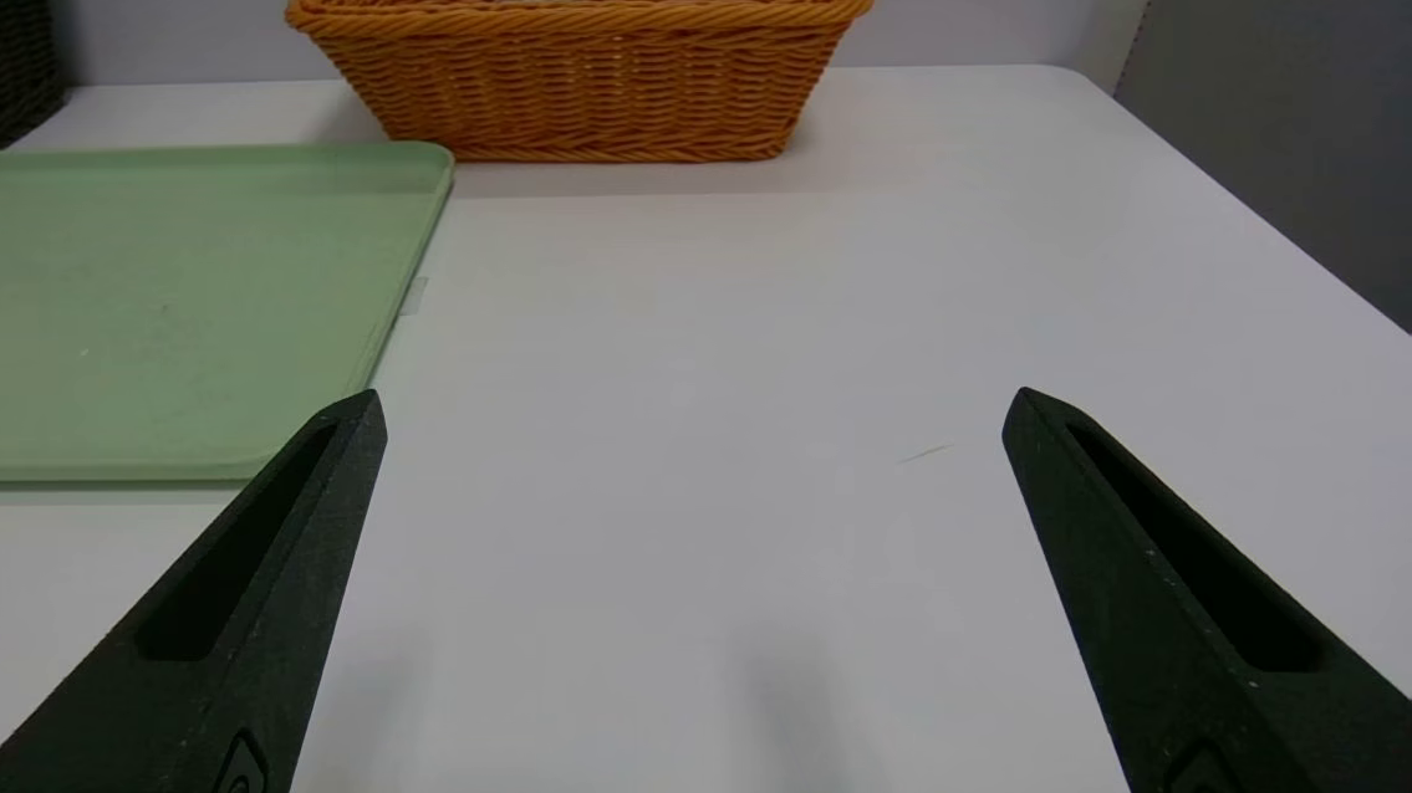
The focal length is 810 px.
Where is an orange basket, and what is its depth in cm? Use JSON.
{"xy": [541, 80], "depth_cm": 41.5}
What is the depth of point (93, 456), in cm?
28.3
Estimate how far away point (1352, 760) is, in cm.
6.3
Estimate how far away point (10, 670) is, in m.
0.22
